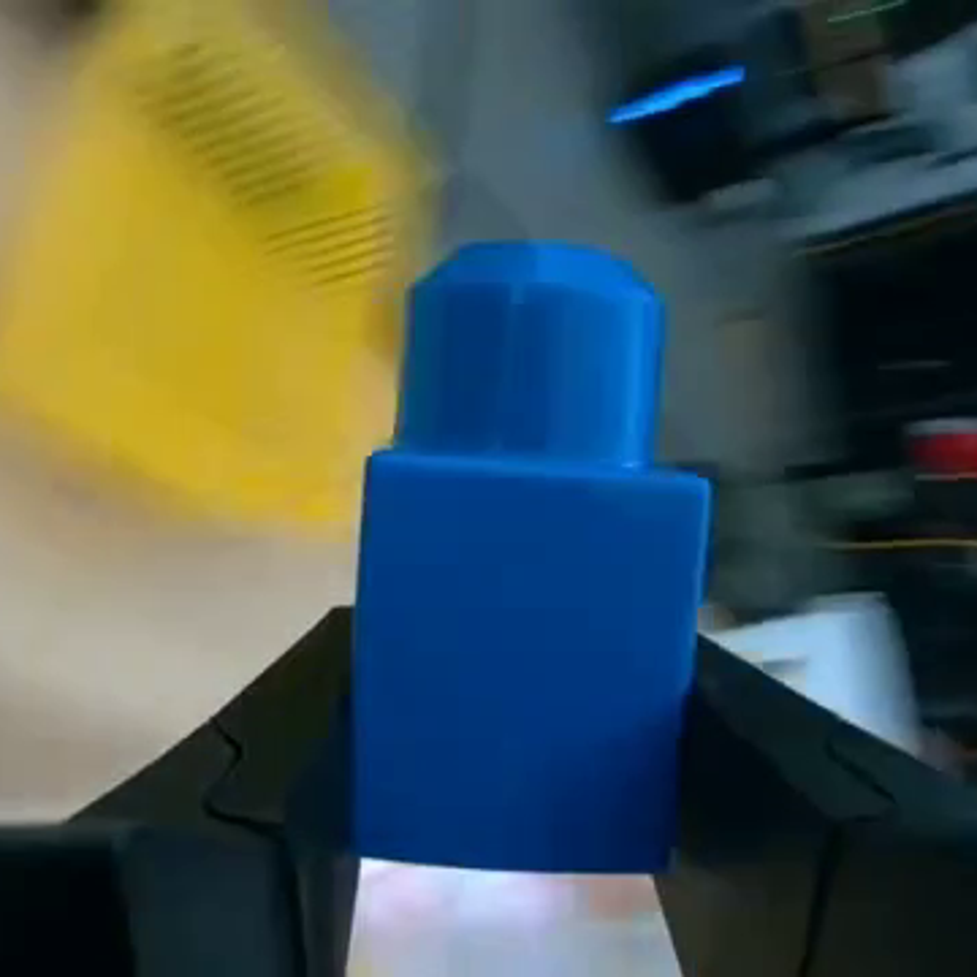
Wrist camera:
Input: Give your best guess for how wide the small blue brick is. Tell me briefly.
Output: The small blue brick is approximately 3.1 cm in width.
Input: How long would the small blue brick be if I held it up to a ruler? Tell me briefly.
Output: Lengthwise, the small blue brick comes in at around 6.1 cm.
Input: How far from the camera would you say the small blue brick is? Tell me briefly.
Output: The range from the camera to the small blue brick is 8.0 cm.
